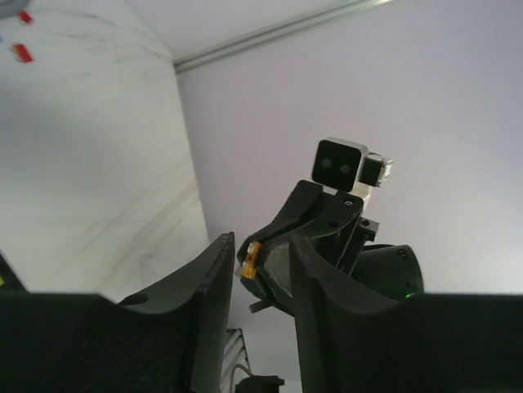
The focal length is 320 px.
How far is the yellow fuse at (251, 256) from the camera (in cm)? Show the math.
Real span ≈ 1.9 cm
Edges: (248, 277), (254, 241)
Span in pixels = √((254 − 248)² + (277 − 241)²) = 36 px
Depth = focal length × real span / span in pixels = 320 × 1.9 / 36 = 16.9 cm
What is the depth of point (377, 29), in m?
0.73
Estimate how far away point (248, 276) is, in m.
0.16
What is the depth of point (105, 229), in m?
0.41
